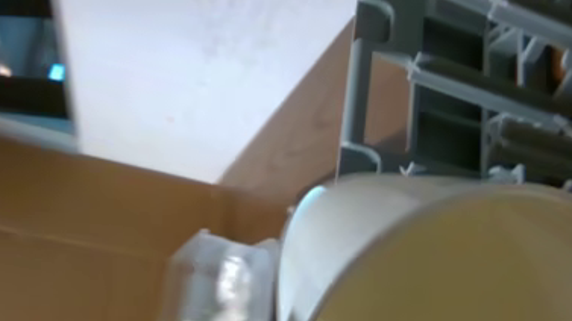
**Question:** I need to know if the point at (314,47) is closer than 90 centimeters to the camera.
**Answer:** Yes.

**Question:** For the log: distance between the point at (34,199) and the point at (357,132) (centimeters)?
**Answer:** 110.3 centimeters.

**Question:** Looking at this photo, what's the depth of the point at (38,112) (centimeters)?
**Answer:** 113.4 centimeters.

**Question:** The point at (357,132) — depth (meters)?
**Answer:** 0.266 meters.

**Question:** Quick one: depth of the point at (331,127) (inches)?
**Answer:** 22.9 inches.

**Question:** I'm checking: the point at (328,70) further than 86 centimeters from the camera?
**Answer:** No.

